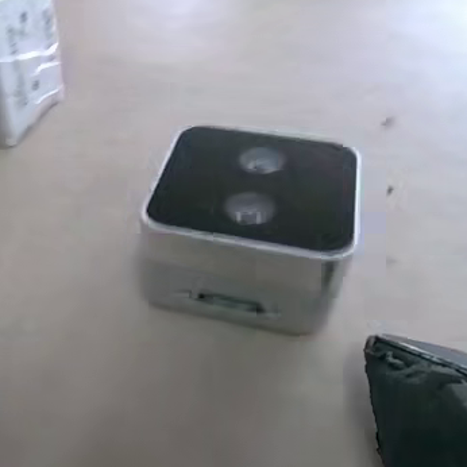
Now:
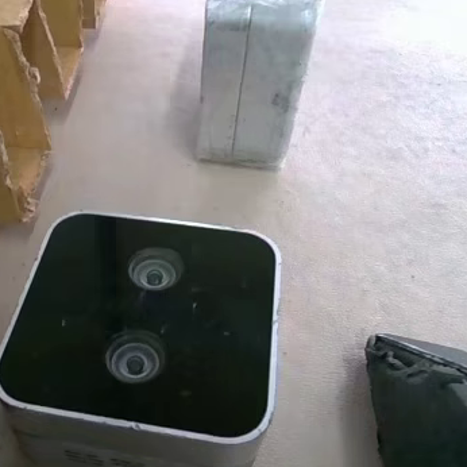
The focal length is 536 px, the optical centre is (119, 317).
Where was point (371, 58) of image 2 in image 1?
[148, 70]
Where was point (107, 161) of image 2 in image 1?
out of view
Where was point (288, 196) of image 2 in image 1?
[2, 165]
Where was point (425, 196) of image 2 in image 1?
[115, 168]
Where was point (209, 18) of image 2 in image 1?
out of view
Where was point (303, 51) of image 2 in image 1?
out of view
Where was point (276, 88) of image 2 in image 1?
out of view
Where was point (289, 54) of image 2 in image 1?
out of view
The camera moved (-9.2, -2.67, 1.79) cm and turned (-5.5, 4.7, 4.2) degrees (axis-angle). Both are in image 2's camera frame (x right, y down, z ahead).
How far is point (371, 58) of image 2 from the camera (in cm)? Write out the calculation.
Match in image 1: (148, 70)
Lens distortion: small
Without the rotation = (148, 70) rotated by (5.5, -4.7, -4.2) degrees = (83, 5)
Shift in x = 83 - 371 = -288 px
Pixels from centre = 83 - 119 = -36 px
Depth = (focal length * move right - pixels from centre * move ahead) / shift = (536 * (-9.2) - (-36) * 1.79) / (-288) = (-4931.2 - (-64.44)) / (-288) = -4866.76 / (-288) = 16.9 cm
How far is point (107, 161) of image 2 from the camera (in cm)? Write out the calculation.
Match in image 1: out of view, so can't triangulate
Depth by eye: about 13.8 cm
